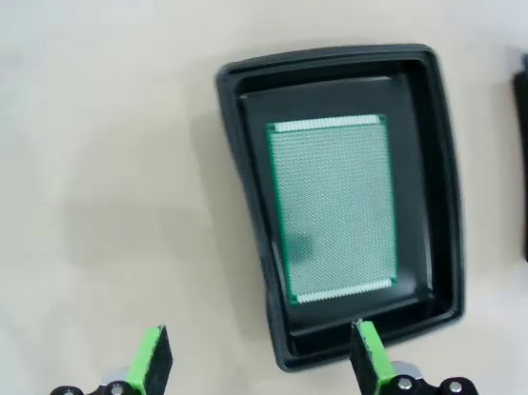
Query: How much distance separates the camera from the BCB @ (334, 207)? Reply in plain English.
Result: It's about 222 mm away.
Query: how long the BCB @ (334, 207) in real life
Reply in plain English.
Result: Estimated 122 mm.
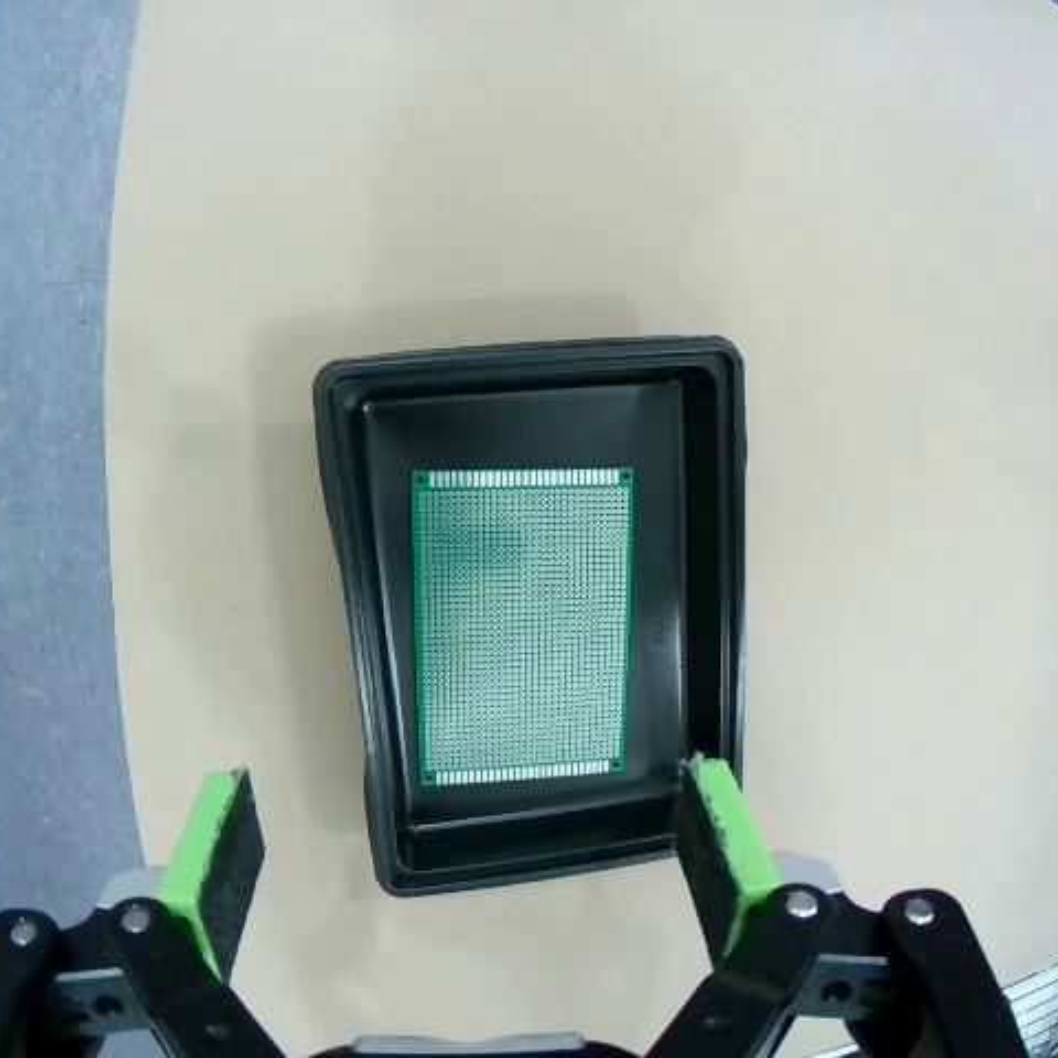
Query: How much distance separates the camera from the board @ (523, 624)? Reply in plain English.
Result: It's about 284 mm away.
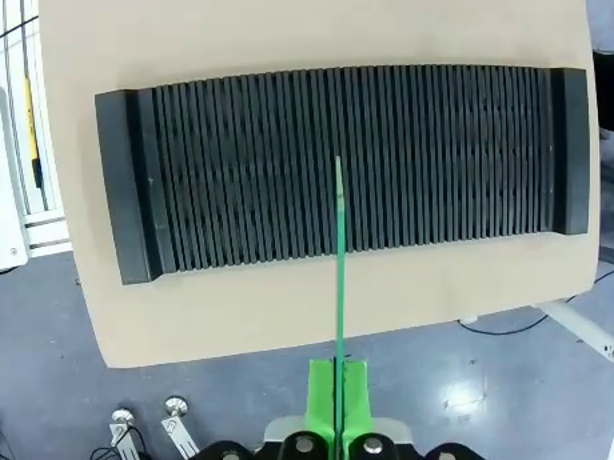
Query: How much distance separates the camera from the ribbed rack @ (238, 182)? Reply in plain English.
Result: It's about 433 mm away.
